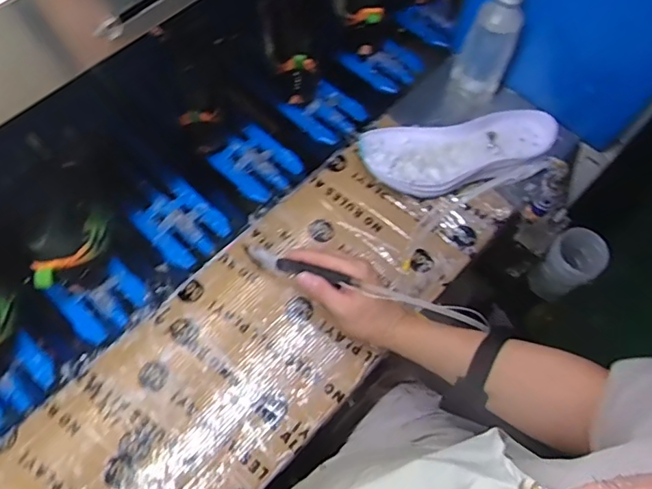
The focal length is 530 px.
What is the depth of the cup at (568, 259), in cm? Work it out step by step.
Edge pixels: (538, 296), (599, 235)
Physical span: about 13.2 cm
Apparent span = sqrt((599 - 538)^2 + (296 - 235)^2) = 86 px
Depth = focal length * physical span / apparent span = 530 * 13.2 / 86 = 81.3 cm
